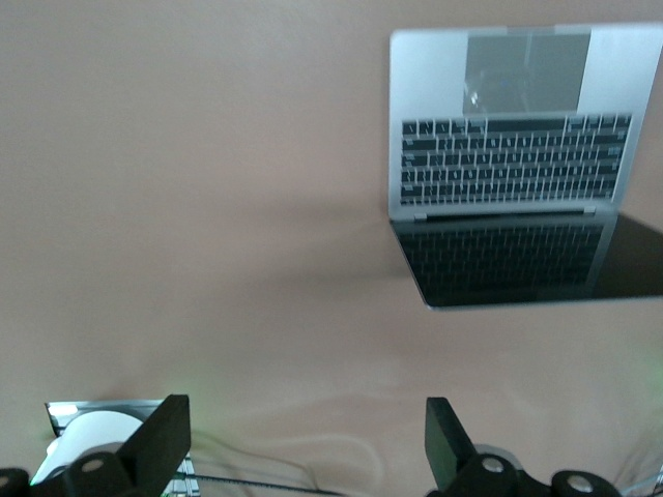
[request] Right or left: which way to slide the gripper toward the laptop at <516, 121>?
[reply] Right.
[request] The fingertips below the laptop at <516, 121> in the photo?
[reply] Yes.
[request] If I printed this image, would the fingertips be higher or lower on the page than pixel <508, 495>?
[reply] The fingertips are higher in the image.
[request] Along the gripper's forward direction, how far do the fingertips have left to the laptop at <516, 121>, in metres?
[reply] Estimated 0.320 metres.
